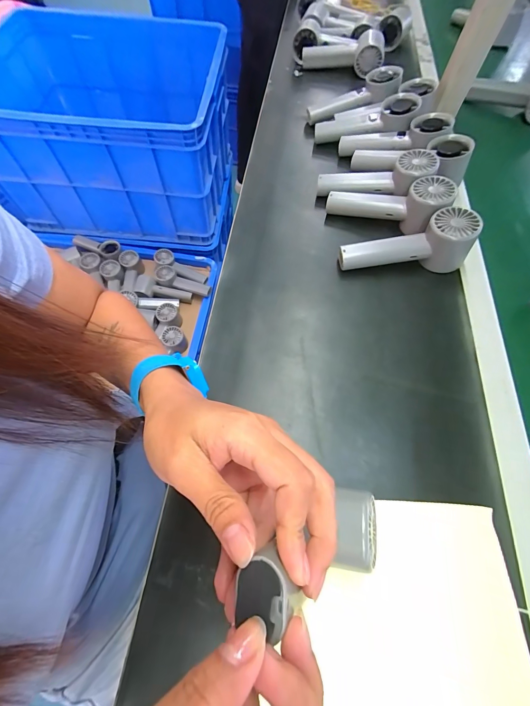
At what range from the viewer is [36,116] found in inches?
25.75

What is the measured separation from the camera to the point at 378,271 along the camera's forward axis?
40.4cm

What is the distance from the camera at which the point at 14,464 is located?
16.8 centimetres

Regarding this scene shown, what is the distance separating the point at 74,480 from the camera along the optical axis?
193 millimetres

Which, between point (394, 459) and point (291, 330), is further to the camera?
point (291, 330)

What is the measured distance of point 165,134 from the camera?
0.67m

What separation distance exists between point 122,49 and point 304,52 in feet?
2.07

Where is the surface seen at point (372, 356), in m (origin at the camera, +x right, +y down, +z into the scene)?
(0.121, 0.003, 0.352)

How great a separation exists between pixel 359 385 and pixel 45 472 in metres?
0.28

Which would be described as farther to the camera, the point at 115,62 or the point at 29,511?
the point at 115,62

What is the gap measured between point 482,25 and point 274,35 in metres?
0.69

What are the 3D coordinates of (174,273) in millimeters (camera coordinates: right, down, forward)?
(-254, -222, 871)

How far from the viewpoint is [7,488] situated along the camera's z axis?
16.3cm

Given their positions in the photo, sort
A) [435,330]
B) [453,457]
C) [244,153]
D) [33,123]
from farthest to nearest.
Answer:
1. [244,153]
2. [33,123]
3. [435,330]
4. [453,457]

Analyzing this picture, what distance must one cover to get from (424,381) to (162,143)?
0.73 meters

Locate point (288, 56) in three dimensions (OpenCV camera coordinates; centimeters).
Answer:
(5.0, -64.6, 67.8)

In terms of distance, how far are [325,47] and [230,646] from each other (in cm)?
90.8

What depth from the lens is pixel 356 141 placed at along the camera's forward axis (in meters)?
0.50

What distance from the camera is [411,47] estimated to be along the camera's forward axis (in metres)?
0.70

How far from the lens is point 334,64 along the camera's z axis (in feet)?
2.12

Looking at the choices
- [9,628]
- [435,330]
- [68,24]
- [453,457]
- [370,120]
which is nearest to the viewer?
[9,628]

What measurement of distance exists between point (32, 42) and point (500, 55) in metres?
1.27

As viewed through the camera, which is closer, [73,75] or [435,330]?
[435,330]
